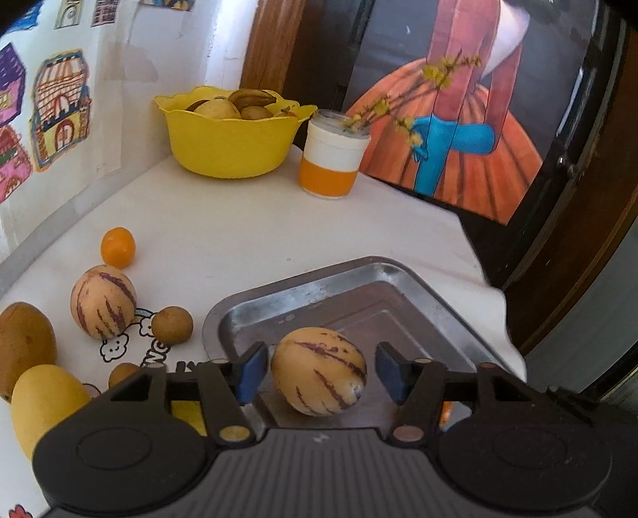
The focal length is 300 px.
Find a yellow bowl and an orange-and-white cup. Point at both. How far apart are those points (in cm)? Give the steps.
Yellow bowl: at (227, 140), depth ~ 29.2 cm
Orange-and-white cup: at (333, 159), depth ~ 34.6 cm
Offset in the image plane ~ 11.9 cm
Depth offset = 34.6 - 29.2 = 5.4 cm
Total distance = sqrt(offset in the image plane**2 + depth offset**2) = sqrt(11.9**2 + 5.4**2) = 13.1 cm
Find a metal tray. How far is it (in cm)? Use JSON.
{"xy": [359, 279], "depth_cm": 26.9}
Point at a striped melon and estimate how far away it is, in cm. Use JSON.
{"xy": [318, 371], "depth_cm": 12.0}
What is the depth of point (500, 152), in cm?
64.2
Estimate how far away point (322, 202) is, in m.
0.374
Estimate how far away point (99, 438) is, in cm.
4.5
